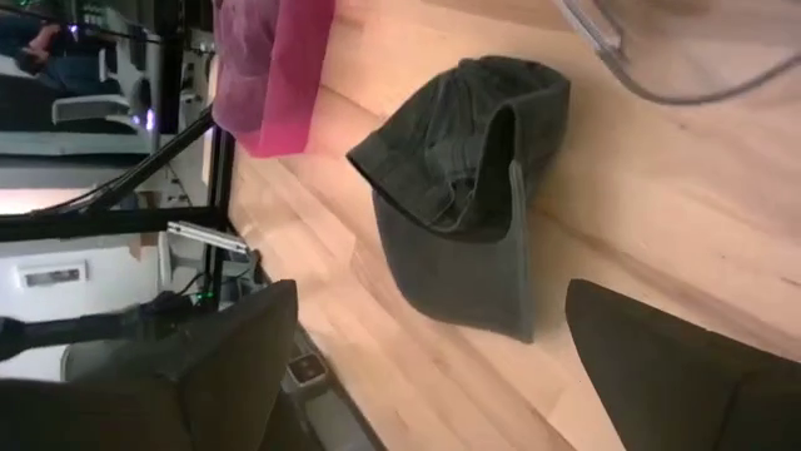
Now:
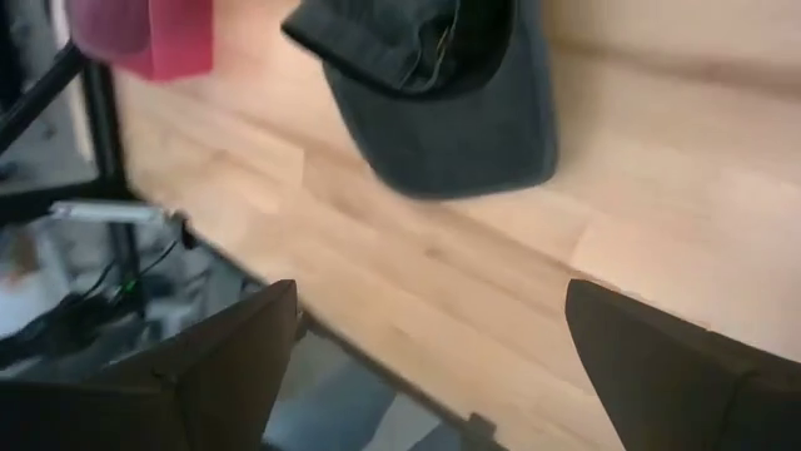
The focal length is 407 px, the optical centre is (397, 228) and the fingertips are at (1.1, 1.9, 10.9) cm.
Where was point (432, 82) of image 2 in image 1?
[455, 226]
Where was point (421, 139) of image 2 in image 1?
[439, 267]
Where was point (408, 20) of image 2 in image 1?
[445, 174]
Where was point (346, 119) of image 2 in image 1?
[381, 235]
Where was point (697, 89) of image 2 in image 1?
[653, 294]
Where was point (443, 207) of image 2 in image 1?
[454, 327]
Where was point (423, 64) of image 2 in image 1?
[454, 207]
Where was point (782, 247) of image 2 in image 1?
out of view
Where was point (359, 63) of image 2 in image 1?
[399, 200]
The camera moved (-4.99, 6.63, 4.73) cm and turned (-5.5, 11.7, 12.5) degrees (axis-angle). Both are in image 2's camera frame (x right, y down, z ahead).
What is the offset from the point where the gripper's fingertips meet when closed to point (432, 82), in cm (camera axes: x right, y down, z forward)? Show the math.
In image 1: (455, 226)
Lens distortion: small
Corrected for the turn = (455, 226) rotated by (5.5, -11.7, -12.5) degrees = (366, 184)
Parallax in y = 184 − 82 = 102 px
Pixels from centre = 184 − 228 = -44 px
Depth = (focal length × move down − pixels from centre × move ahead) ÷ parallax = (407 × 6.63 − (-44) × 4.73) ÷ 102 = (2698.41 − (-208.12)) ÷ 102 = 2906.53 ÷ 102 = 28.5 cm
Right of the camera = (x − centre x) × depth ÷ focal length = (432 − 397) × 28.5 ÷ 407 = 2.5 cm
Down from the camera = (y − centre y) × depth ÷ focal length = (82 − 228) × 28.5 ÷ 407 = -10.2 cm
From the fingertips = (right, down, depth) − fingertips = (2.5, -10.2, 28.5) − (1.1, 1.9, 10.9) = (1.4, -12.1, 17.6) cm
Would the fingertips close on that exact spot? no
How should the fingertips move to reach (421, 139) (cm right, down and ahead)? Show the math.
In image 1: (439, 267)
Lens distortion: small
Corrected for the turn = (439, 267) rotated by (5.5, -11.7, -12.5) degrees = (359, 227)
Parallax in y = 227 − 139 = 88 px
Pixels from centre = 227 − 228 = -1 px
Depth = (focal length × move down − pixels from centre × move ahead) ÷ parallax = (407 × 6.63 − (-1) × 4.73) ÷ 88 = (2698.41 − (-4.73)) ÷ 88 = 2703.14 ÷ 88 = 30.7 cm
Right of the camera = (x − centre x) × depth ÷ focal length = (421 − 397) × 30.7 ÷ 407 = 1.8 cm
Down from the camera = (y − centre y) × depth ÷ focal length = (139 − 228) × 30.7 ÷ 407 = -6.7 cm
From the fingertips = (right, down, depth) − fingertips = (1.8, -6.7, 30.7) − (1.1, 1.9, 10.9) = (0.7, -8.6, 19.8) cm
Would the fingertips close on that exact spot? no
